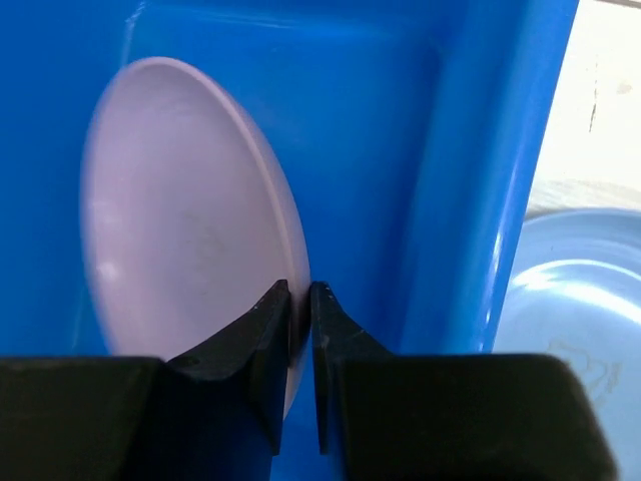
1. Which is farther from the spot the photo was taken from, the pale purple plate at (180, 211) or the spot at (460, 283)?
the pale purple plate at (180, 211)
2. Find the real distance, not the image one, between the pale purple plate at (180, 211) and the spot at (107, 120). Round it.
5 cm
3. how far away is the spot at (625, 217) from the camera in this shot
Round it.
23 cm
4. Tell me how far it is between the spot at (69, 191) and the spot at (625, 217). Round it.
37 cm
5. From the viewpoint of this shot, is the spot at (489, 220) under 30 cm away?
yes
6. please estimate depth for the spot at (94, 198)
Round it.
19 cm
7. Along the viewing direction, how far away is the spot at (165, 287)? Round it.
19 cm
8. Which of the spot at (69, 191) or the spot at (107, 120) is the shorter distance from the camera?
the spot at (107, 120)
